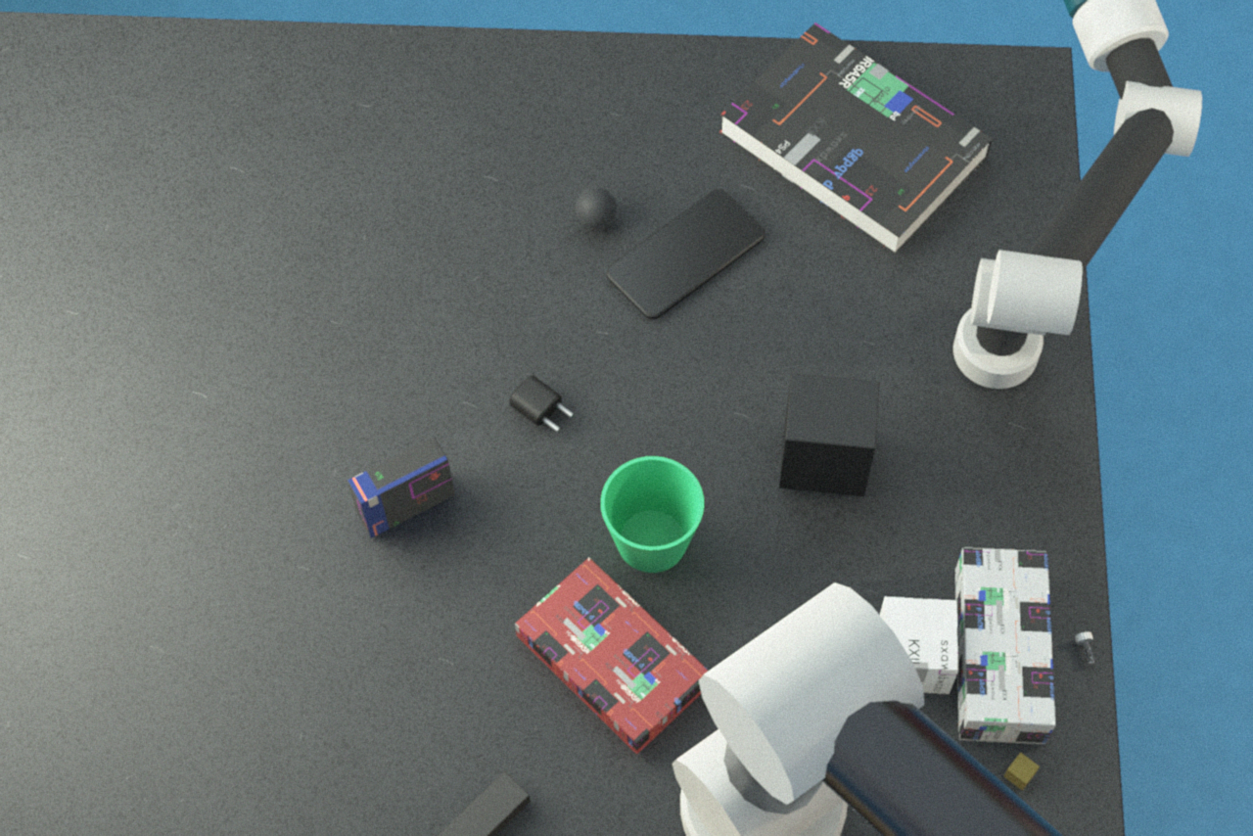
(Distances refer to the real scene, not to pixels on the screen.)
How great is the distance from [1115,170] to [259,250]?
0.796 m

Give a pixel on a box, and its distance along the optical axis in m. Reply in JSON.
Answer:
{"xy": [612, 655], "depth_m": 1.693}

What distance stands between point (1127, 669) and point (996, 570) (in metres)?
0.802

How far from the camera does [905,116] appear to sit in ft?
6.386

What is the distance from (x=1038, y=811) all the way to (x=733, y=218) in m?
0.624

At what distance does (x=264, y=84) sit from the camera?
6.583 feet

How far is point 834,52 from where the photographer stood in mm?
1982

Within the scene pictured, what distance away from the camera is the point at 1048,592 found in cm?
169.5

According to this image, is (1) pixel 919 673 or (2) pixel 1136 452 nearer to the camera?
(1) pixel 919 673

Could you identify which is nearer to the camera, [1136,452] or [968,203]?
[968,203]

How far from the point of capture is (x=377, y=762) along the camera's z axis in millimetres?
1682

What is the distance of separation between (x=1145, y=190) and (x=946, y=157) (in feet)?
3.024

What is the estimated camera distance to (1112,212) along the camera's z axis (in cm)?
166.1

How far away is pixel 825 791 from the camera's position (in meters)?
1.545

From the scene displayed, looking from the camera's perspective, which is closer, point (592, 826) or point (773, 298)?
point (592, 826)

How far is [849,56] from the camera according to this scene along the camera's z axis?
1980mm

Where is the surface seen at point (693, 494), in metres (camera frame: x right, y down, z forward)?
(0.057, 0.066, 1.723)

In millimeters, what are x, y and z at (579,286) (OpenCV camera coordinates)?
(-45, -124, 1895)
